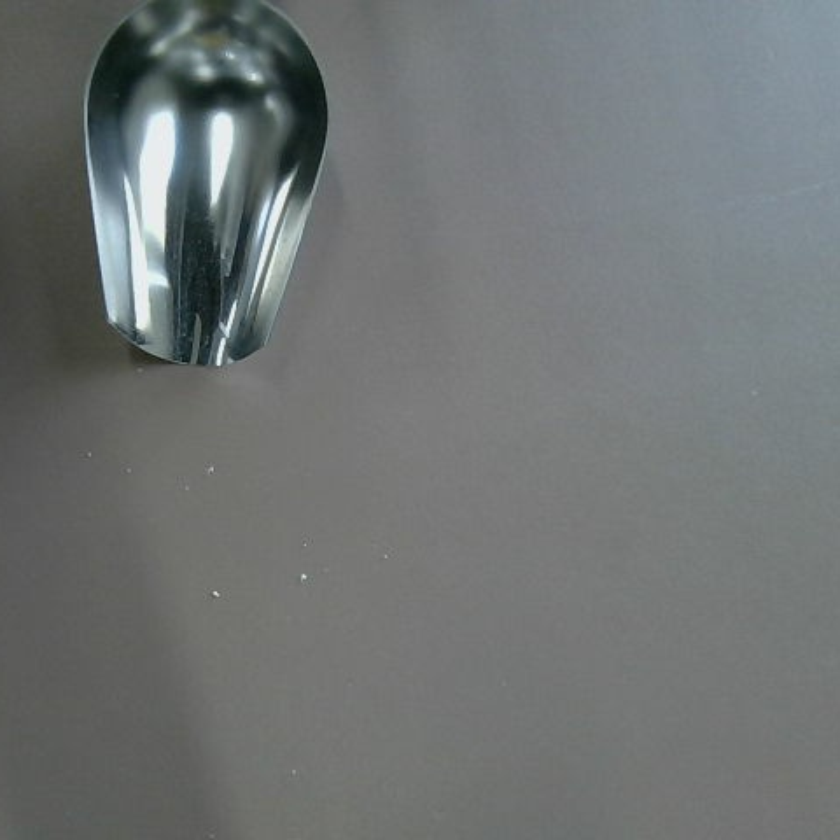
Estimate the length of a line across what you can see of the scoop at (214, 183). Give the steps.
Physical size ≈ 9.1 cm
Endpoints: (90, 183), (315, 183)
Apparent size = 315 − 90 = 225 px
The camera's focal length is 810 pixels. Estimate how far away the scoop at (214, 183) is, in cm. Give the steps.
Depth = focal length × physical size / apparent size = 810 × 9.1 / 225 = 32.8 cm
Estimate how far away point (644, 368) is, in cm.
36.5
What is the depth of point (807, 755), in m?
0.370
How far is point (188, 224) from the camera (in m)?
0.335
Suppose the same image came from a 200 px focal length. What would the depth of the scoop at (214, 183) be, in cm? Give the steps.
Depth = focal length × physical size / apparent size = 200 × 9.1 / 225 = 8.1 cm
